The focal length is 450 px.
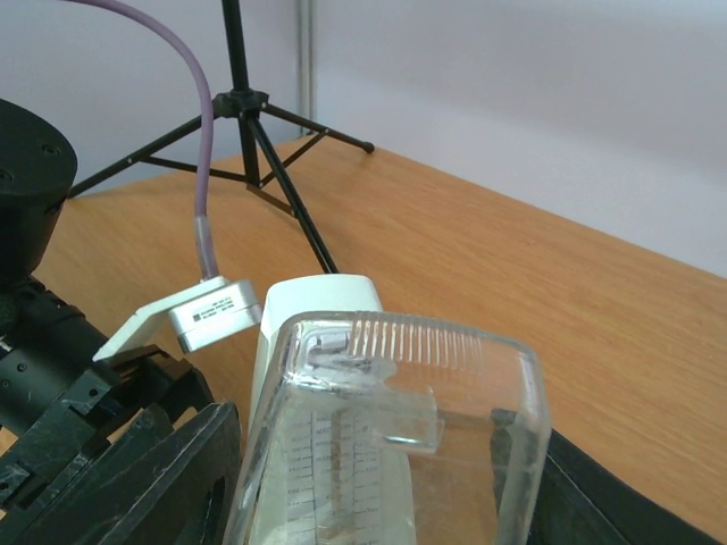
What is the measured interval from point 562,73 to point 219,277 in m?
0.543

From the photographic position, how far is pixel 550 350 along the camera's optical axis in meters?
0.417

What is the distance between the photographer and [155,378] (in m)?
0.228

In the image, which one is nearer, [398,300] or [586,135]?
[398,300]

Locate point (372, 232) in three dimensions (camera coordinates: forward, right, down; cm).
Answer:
(57.9, 1.5, -4.8)

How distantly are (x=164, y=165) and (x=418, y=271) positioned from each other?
0.360 meters

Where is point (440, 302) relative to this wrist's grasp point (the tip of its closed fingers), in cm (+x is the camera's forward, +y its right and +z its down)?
(37.2, 8.3, 0.1)

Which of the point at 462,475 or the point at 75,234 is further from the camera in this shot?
the point at 75,234

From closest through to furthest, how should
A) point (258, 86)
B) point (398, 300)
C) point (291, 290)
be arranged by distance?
point (291, 290) < point (398, 300) < point (258, 86)

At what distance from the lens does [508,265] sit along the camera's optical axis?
534 millimetres

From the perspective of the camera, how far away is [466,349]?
0.235ft

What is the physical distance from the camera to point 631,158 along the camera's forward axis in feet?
1.812

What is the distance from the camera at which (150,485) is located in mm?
60

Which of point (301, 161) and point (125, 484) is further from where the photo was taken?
point (301, 161)

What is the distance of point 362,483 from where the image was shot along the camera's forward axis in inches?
2.68

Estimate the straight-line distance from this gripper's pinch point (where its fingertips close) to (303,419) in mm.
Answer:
30

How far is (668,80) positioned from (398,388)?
0.593 m

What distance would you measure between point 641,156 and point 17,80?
2.590ft

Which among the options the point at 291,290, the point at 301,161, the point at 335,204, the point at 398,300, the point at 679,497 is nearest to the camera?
the point at 291,290

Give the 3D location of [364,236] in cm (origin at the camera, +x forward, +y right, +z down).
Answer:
(57.0, 0.5, -4.1)

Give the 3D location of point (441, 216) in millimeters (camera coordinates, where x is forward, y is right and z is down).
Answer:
(625, 113, -74)

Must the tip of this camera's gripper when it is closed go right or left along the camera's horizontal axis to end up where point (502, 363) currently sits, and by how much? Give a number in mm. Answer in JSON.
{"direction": "right", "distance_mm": 22}

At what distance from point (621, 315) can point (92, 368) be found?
1.571 feet

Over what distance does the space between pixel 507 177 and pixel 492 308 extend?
0.963ft

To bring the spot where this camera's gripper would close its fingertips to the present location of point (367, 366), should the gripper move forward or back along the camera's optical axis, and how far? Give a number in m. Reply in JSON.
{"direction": "back", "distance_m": 0.025}

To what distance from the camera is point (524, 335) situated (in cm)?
43.2

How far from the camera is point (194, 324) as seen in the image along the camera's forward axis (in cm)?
21.0
